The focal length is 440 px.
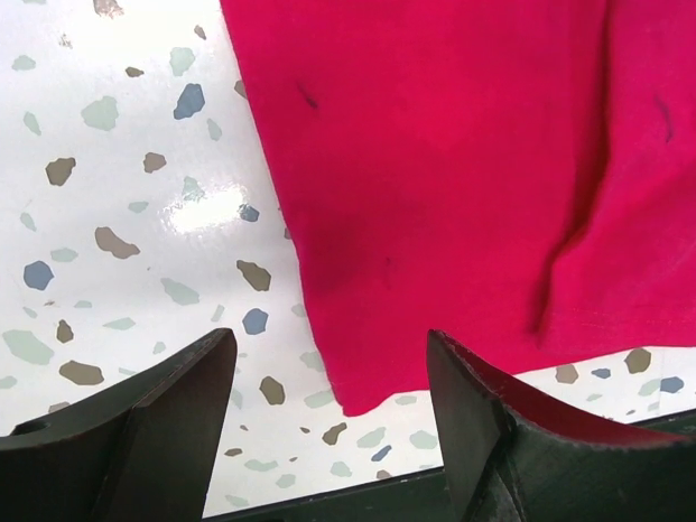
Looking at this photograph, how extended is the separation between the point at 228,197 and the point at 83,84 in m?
0.067

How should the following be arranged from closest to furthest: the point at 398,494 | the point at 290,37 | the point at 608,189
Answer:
the point at 290,37 < the point at 608,189 < the point at 398,494

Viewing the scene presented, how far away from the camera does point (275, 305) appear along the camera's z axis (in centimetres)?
21.2

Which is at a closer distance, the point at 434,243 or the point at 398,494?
the point at 434,243

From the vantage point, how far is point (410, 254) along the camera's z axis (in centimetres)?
20.0

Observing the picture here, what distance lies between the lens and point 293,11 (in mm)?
155

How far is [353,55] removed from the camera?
0.161m

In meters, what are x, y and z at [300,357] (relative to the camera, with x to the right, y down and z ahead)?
(-0.024, 0.050, 0.227)

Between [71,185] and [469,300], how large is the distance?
0.603 ft

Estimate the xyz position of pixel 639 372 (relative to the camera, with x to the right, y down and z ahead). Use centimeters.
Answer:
(16.6, 6.3, 24.3)

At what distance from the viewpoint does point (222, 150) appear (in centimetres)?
17.9

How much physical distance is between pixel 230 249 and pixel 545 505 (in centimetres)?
16.5

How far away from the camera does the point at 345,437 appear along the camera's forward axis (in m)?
0.255

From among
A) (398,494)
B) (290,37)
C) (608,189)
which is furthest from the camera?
(398,494)

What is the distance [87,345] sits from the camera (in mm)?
217

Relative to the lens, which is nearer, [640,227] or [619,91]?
[619,91]

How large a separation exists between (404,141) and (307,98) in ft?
0.137

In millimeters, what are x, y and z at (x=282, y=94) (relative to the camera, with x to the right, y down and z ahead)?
(-25, -63, 167)

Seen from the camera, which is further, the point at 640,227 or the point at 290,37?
the point at 640,227

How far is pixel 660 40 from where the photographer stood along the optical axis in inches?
6.38

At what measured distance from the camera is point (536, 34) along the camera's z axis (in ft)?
0.527

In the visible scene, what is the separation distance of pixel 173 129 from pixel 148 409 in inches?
4.93

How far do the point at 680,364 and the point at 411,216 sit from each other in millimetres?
186
